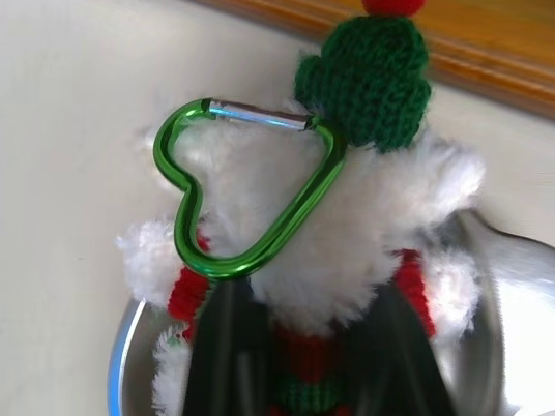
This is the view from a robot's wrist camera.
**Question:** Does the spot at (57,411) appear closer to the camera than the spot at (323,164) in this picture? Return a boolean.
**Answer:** False

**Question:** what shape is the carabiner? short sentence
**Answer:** It's shaped like a heart.

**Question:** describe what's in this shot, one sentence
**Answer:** A fluffy white stuffed toy in a knitted hat and red and green knitwear lies in a metal pan or scoop on a white surface, with a carabiner on top of it and dark gripper fingers at the bottom edge.

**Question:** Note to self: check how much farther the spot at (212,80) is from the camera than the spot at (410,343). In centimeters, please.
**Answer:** 12.5 cm.

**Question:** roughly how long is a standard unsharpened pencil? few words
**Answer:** About 19 cm

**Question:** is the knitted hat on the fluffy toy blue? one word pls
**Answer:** Green

